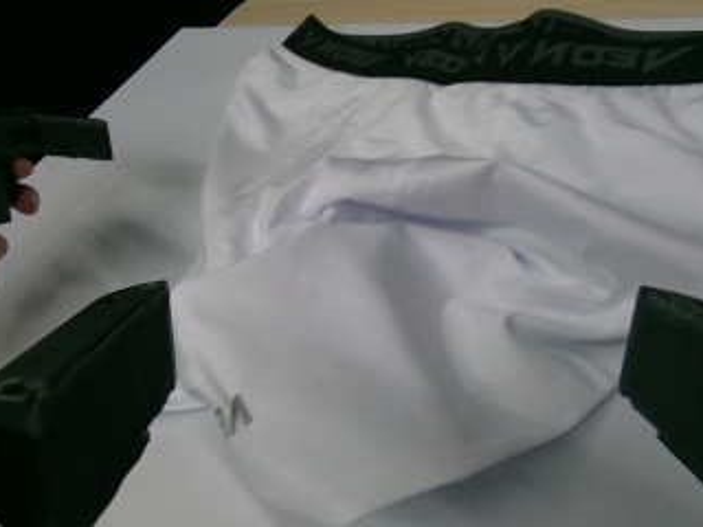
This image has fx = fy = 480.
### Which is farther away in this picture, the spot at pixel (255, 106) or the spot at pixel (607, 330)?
spot at pixel (255, 106)

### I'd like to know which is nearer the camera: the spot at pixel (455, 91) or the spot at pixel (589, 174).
spot at pixel (589, 174)

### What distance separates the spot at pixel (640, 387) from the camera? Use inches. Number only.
3.0

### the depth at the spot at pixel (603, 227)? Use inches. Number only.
7.5

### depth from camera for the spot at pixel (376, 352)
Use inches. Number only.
6.4

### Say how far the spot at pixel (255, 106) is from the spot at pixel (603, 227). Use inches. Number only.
10.4

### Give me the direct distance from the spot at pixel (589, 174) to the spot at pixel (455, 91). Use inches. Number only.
4.0

